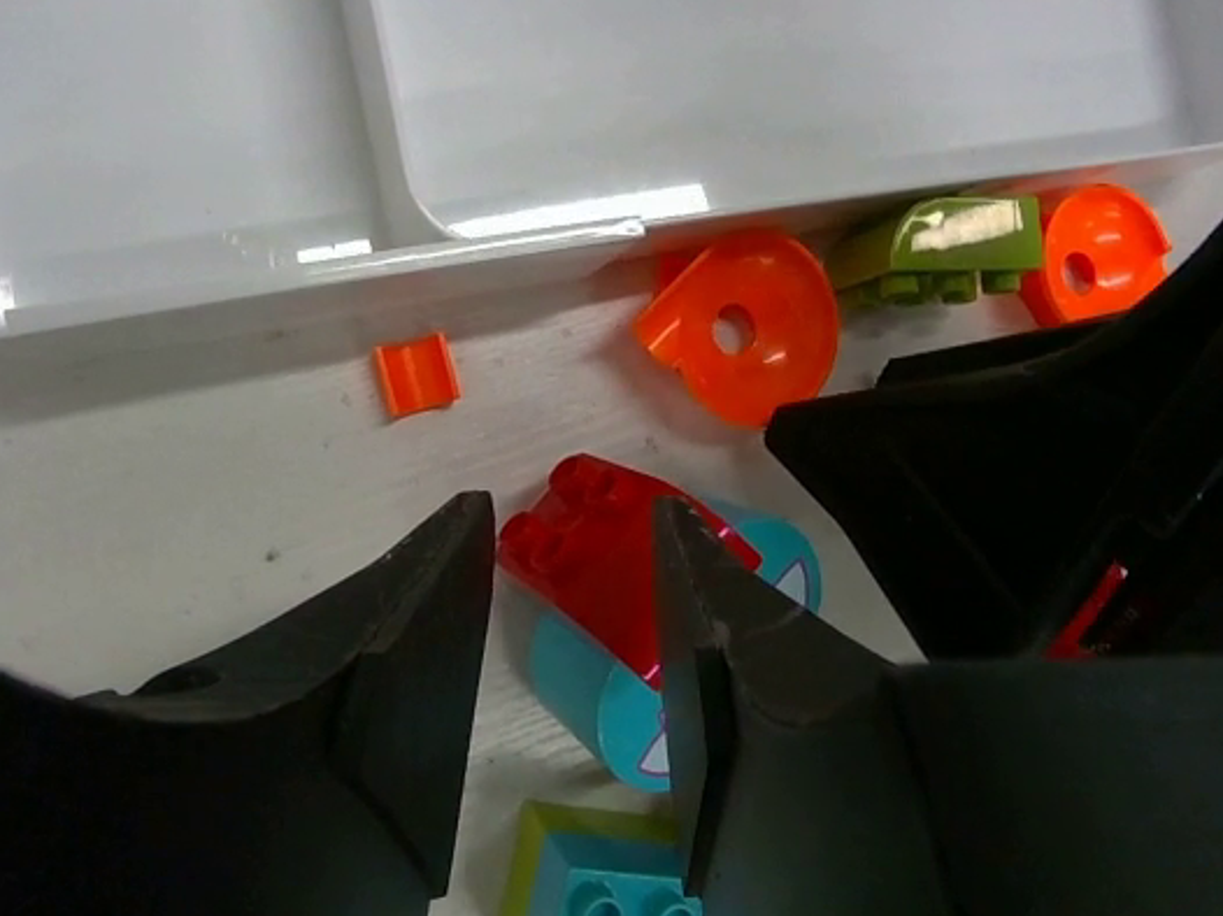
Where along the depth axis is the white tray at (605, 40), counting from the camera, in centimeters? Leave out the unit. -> 22.7
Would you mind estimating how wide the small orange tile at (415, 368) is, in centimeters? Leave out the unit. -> 1.6
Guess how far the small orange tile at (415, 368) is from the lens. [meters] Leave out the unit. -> 0.207
